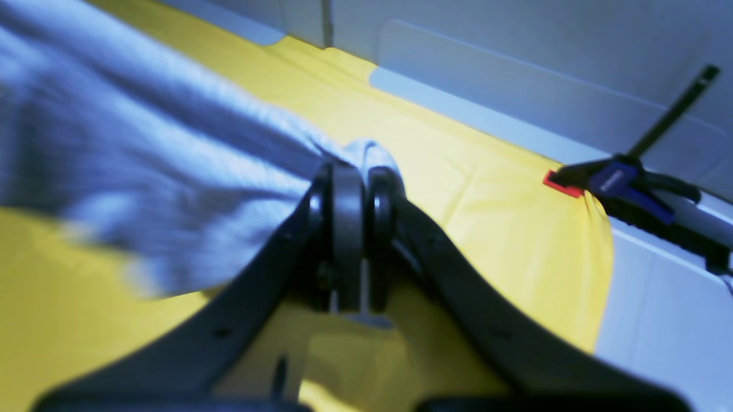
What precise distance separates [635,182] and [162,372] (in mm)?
569

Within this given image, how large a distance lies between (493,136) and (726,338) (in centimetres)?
39.7

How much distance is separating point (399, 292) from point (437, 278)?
2.1 centimetres

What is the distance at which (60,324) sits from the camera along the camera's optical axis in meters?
0.428

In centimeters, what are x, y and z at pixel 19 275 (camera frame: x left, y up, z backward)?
(46.7, -9.3, -46.0)

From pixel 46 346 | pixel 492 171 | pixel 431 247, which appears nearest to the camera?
pixel 431 247

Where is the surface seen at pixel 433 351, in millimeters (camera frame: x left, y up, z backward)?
(-14, -30, -75)

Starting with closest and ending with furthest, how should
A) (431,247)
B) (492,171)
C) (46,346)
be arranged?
(431,247) → (46,346) → (492,171)

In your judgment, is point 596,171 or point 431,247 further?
point 596,171

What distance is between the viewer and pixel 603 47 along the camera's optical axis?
475mm

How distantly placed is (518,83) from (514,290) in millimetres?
328

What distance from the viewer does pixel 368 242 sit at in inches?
3.80

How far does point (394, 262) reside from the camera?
0.302 ft

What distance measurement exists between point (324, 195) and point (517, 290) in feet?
1.419

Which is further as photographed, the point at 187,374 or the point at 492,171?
the point at 492,171

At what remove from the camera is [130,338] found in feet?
1.381

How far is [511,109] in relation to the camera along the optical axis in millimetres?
618

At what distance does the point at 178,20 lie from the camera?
785 mm

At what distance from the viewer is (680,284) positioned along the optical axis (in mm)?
474

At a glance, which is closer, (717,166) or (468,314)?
(468,314)

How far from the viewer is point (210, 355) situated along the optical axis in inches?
2.05

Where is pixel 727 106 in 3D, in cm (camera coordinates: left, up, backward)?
(-44.9, 12.3, -44.8)

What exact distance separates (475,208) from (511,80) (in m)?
0.224
